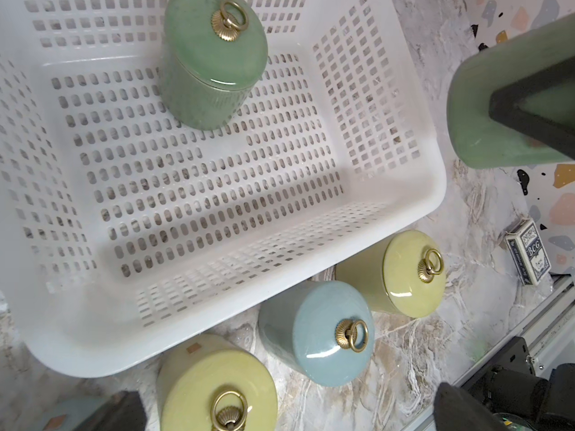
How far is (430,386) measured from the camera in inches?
15.19

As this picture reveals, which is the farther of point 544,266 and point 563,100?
point 544,266

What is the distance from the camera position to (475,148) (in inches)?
8.04

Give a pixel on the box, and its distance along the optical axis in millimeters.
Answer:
[528,251], 495 millimeters

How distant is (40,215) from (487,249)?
1.835 feet

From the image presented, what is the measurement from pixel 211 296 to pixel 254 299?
0.095ft

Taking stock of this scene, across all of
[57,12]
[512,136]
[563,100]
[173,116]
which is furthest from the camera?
[173,116]

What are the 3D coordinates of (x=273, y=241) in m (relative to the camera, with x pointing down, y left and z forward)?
(0.025, 0.013, 0.298)

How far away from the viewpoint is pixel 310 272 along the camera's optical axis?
220 mm

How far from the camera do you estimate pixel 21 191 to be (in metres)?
0.185

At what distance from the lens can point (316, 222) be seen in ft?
1.066

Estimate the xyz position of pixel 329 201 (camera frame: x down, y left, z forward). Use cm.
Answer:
(-1.4, -4.9, 36.0)

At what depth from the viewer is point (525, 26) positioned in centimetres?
55.3

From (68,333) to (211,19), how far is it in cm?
21.3

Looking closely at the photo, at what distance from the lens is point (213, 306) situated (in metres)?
0.186

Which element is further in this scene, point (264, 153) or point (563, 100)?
point (264, 153)

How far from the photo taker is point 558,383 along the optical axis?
0.351m

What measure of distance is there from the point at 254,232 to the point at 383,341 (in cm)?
20.6
